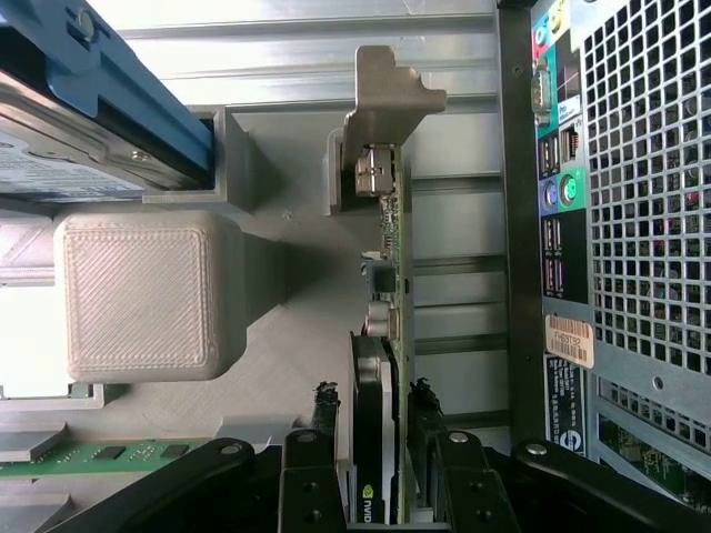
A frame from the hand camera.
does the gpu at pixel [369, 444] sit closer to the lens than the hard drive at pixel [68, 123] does nope
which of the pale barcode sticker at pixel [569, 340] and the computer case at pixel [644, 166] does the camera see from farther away the pale barcode sticker
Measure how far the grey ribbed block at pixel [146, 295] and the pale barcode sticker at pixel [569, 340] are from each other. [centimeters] 16.7 centimeters
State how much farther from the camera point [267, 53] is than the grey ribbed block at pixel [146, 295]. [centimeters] 14.3 centimeters
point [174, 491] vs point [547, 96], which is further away point [547, 96]
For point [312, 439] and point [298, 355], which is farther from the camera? point [298, 355]
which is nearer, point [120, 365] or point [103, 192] point [120, 365]
